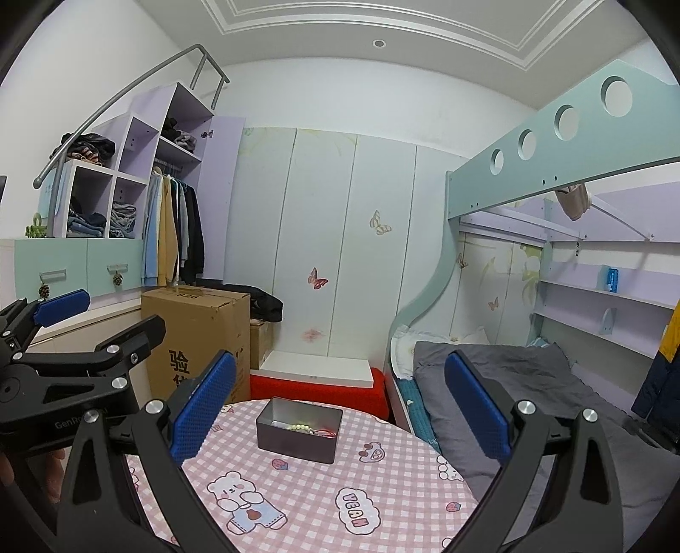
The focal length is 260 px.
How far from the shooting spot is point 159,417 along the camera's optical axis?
0.060 m

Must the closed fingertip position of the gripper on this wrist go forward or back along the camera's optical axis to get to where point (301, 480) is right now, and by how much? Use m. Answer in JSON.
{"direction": "forward", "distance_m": 0.198}

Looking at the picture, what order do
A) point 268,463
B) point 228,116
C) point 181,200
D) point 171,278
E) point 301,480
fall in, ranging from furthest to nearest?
point 228,116 > point 181,200 > point 171,278 > point 268,463 > point 301,480

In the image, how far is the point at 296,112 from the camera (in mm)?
1496

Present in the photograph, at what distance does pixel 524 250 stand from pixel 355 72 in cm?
175.4

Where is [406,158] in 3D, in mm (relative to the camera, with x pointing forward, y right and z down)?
(1515, 429, -749)

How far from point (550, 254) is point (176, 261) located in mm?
2448

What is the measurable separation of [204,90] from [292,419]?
86.58 inches

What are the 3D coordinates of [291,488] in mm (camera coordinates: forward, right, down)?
(306, -73, 327)

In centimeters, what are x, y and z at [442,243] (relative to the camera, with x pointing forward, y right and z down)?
(155.7, 64.8, -21.1)

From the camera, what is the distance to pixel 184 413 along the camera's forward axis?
6.8cm

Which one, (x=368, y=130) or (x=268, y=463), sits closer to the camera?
(x=268, y=463)

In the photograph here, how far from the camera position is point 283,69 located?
1455mm

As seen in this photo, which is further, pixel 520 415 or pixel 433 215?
pixel 433 215

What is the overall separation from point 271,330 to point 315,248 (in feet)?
1.887

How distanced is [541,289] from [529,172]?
1286 mm

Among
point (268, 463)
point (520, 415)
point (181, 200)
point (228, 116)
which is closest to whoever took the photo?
point (520, 415)

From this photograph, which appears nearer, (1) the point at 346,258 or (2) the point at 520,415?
(2) the point at 520,415

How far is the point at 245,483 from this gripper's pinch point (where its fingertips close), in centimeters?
36.1

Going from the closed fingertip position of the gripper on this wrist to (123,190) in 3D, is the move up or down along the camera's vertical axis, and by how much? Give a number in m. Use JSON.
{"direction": "up", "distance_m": 0.481}

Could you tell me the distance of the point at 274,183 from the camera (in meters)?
1.540

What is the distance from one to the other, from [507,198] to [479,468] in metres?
0.958

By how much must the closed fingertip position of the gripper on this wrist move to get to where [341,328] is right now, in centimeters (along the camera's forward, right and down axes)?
(149.4, 1.3, 28.3)

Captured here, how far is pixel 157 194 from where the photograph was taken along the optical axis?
1027mm

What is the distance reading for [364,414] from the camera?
0.544 m

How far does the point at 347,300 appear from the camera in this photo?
160.5 cm

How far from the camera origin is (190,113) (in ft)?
4.253
